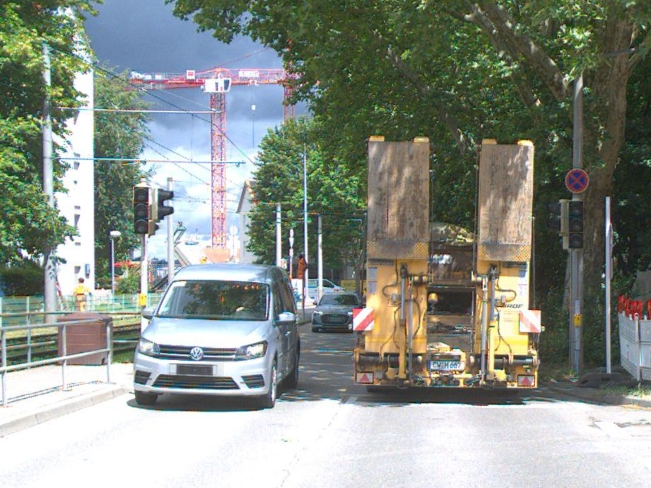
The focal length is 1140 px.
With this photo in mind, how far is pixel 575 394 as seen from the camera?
662 inches

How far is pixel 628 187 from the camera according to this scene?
79.8 feet

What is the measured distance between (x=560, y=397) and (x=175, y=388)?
542cm

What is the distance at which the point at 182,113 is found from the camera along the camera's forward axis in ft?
137

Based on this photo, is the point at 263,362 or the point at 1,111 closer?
the point at 263,362

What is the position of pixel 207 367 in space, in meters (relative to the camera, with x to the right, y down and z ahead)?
(-1.48, 1.50, 14.64)

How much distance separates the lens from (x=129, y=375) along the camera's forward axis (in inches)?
734

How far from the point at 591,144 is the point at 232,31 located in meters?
7.73

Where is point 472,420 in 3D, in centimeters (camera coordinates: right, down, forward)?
(171, 197, 1312)

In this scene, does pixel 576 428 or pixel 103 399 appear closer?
pixel 576 428

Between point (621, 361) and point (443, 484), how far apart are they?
12296mm

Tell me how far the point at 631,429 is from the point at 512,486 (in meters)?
3.93

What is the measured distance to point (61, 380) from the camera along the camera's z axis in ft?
56.6

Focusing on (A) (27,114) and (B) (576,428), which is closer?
(B) (576,428)

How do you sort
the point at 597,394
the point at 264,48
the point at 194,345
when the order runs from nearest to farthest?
1. the point at 194,345
2. the point at 597,394
3. the point at 264,48

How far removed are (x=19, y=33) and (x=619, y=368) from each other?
28962mm

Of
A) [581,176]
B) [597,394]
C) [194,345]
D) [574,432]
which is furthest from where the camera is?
[581,176]

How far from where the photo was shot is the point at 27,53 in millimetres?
41308

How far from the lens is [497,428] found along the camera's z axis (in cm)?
1248

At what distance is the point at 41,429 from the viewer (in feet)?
39.7

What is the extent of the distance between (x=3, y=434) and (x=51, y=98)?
1266 inches

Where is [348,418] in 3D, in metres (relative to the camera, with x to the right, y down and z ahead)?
(0.28, 1.99, 13.56)

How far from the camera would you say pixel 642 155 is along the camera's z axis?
23508 millimetres
